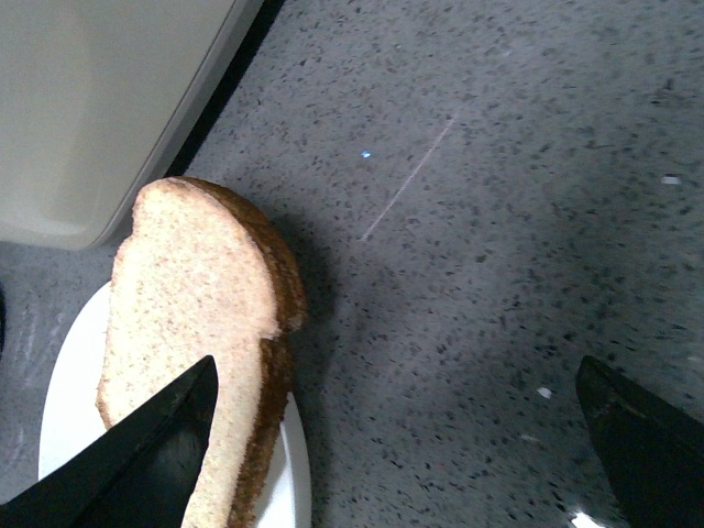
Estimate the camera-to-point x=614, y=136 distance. 0.119 meters.
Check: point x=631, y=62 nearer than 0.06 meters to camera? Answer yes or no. No.
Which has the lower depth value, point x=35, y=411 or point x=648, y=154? Point x=648, y=154.
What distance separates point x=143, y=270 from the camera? 0.176 meters.
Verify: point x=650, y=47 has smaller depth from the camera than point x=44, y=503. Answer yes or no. No.
